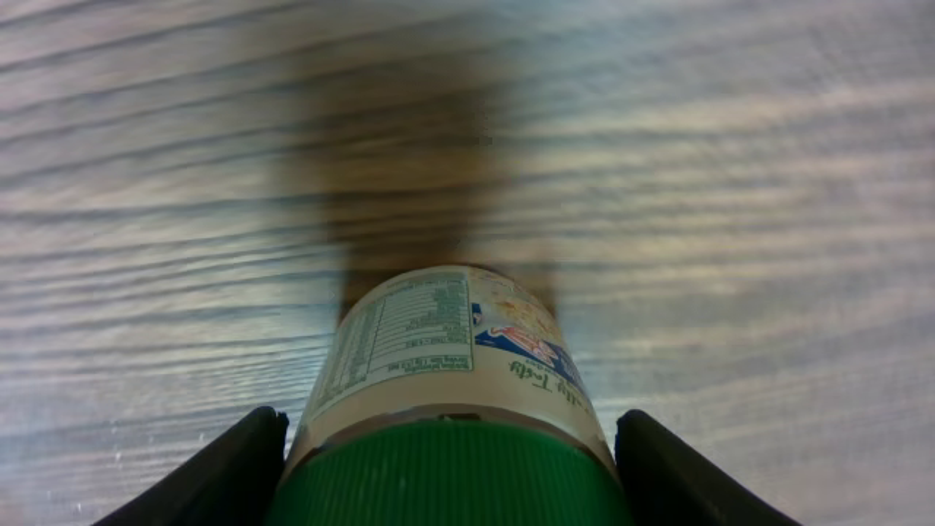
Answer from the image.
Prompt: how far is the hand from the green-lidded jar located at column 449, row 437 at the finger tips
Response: 0.025 meters.

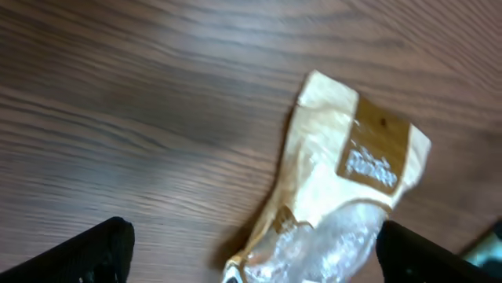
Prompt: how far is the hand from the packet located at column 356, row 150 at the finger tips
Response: 0.131 meters.

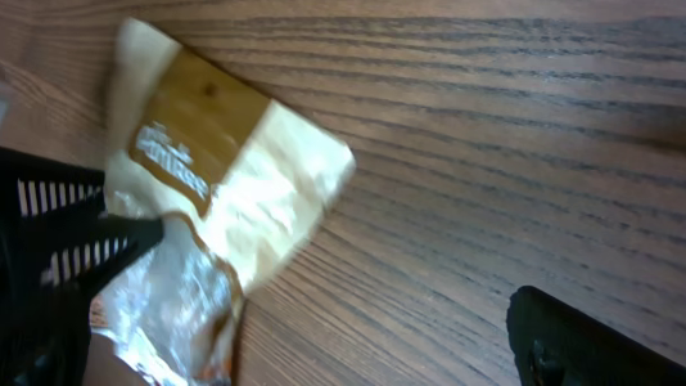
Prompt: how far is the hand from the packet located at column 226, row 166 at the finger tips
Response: 0.126 meters.

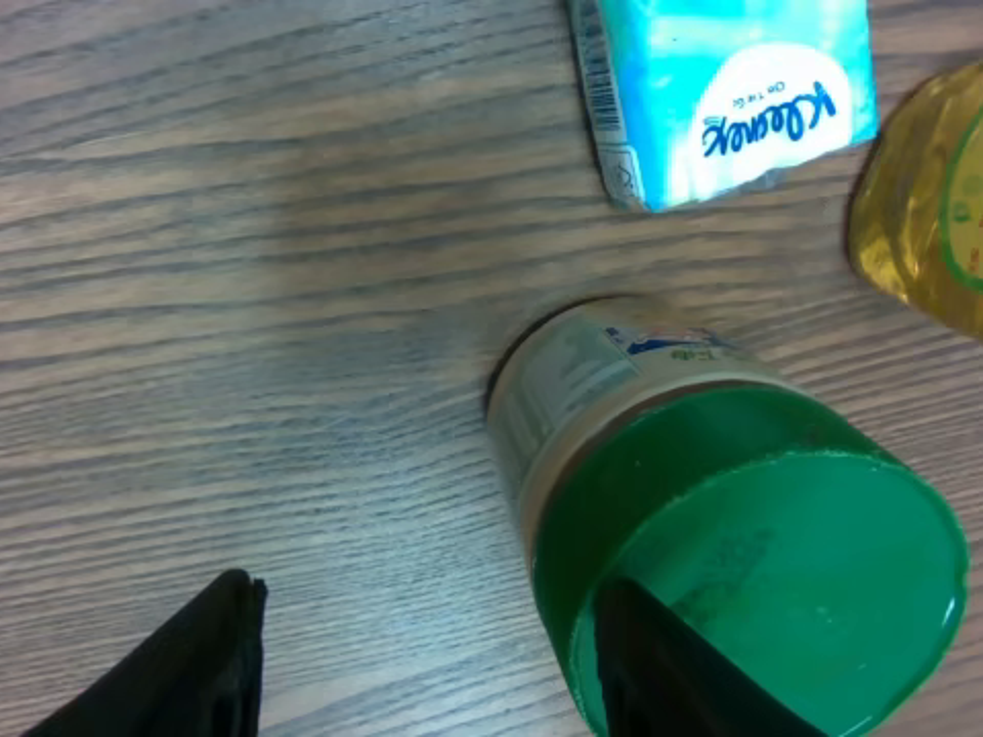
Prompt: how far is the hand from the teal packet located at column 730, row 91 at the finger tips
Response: 0.111 meters.

